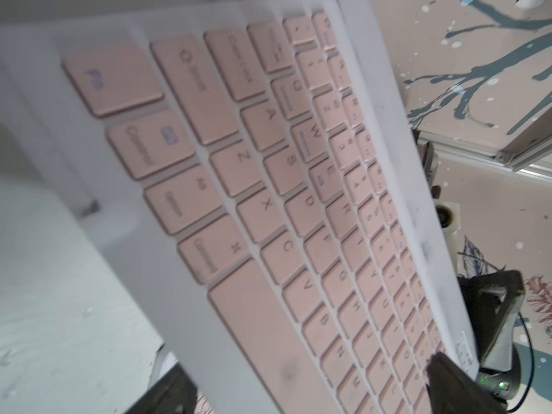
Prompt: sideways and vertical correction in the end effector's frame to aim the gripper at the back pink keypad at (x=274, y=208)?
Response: Move the gripper 1.3 centimetres left and 5.0 centimetres up.

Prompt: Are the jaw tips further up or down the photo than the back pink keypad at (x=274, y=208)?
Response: In the photo, the jaw tips appear further down.

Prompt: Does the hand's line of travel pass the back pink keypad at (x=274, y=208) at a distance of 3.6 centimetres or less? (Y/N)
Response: N

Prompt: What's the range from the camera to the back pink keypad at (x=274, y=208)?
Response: Depth: 8.8 centimetres.

